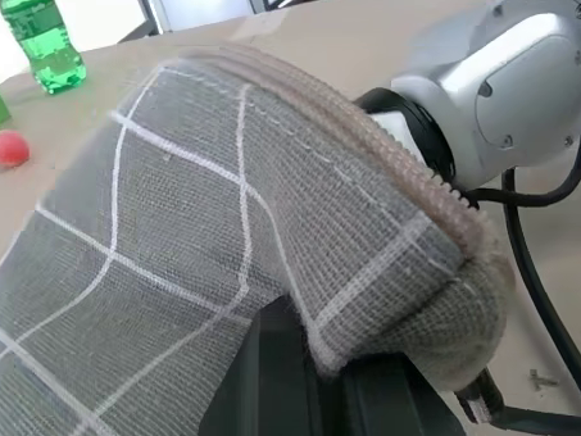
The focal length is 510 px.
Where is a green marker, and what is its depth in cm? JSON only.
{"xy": [27, 5], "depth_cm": 54.5}
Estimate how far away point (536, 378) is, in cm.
16.3
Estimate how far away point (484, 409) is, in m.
0.15
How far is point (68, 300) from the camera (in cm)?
11.8
